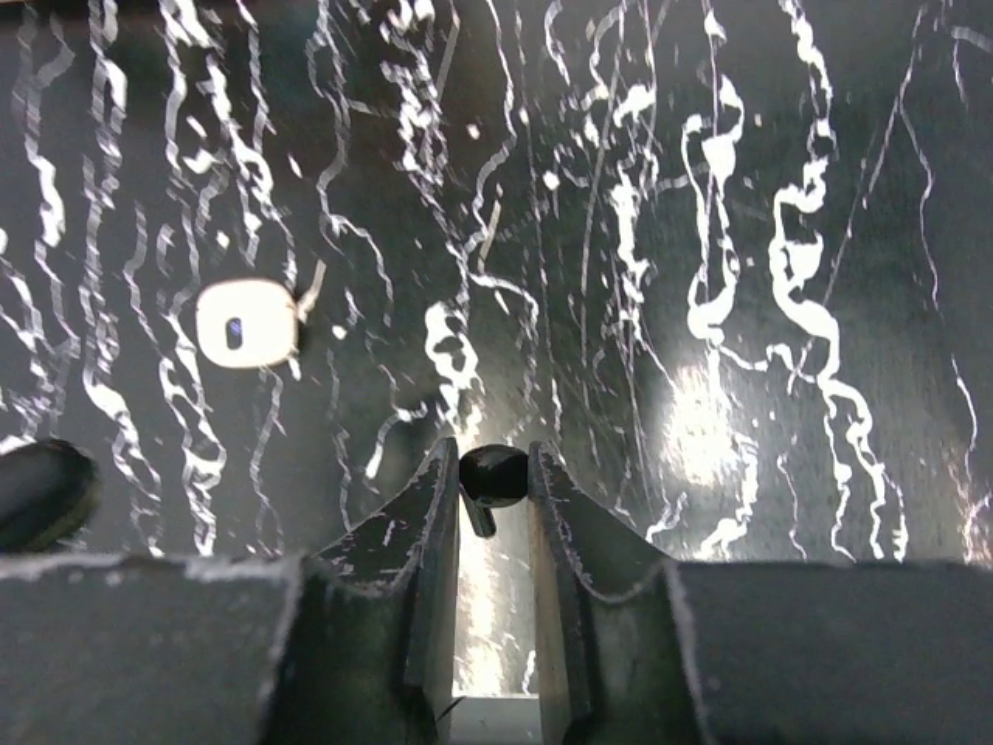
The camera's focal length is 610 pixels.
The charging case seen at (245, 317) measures 5.5 centimetres across.
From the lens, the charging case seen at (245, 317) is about 31.3 centimetres away.
